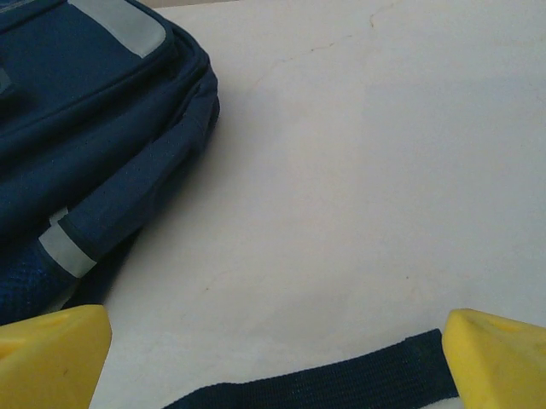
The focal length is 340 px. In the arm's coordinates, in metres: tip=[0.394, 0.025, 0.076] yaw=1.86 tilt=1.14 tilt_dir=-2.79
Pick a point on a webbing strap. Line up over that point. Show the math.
Webbing strap: at (406, 375)
Going straight down, the gripper lands at: (293, 372)
Offset right in the picture ≈ 0.047 m
Offset up in the picture ≈ -0.001 m
Picture right, in the arm's axes = (cos(yaw), sin(yaw)) = (cos(1.86), sin(1.86)) = (-0.285, 0.958)
Picture up, in the arm's axes = (-sin(yaw), cos(yaw)) = (-0.958, -0.285)
Move = offset right × picture right + offset up × picture up = 0.047 × (-0.285, 0.958) + (-0.001) × (-0.958, -0.285) = (-0.012, 0.045) m
Target = tip + move = (0.394, 0.025) + (-0.012, 0.045) = (0.382, 0.070) m
Distance to move = √((-0.012)² + 0.045²) = 0.047 m
Already lined up (within 0.02 m)? 0.047 ≥ 0.02, so no
